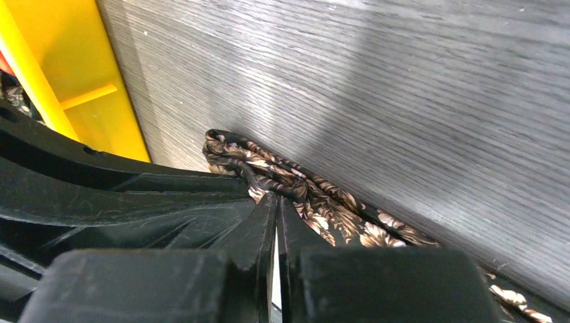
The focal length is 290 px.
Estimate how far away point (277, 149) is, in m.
0.15
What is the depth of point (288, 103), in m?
0.13
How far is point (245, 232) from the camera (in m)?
0.09
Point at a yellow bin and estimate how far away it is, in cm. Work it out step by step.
Pixel: (56, 50)
Endpoints: (30, 96), (117, 66)
Size in the image = √((117 - 30)² + (96 - 66)²) = 92 px
Physical size ≈ 6.1 cm
Depth = focal length × physical size / size in the image = 290 × 6.1 / 92 = 19.2 cm
